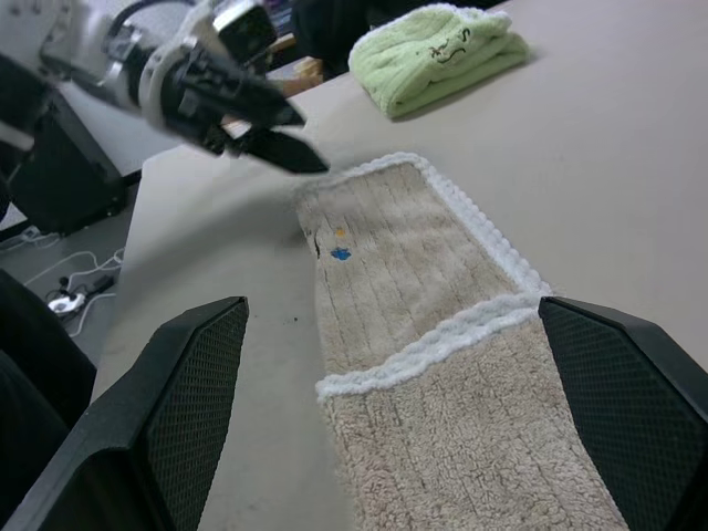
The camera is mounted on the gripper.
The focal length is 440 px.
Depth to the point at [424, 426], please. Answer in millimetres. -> roughly 163 millimetres
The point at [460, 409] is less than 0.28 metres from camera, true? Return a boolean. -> true
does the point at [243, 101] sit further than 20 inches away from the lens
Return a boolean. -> false
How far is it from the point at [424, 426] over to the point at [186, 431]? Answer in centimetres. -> roughly 11.6 centimetres
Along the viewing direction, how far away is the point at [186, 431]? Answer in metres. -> roughly 0.066 metres
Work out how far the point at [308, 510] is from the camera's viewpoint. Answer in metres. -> roughly 0.163 metres
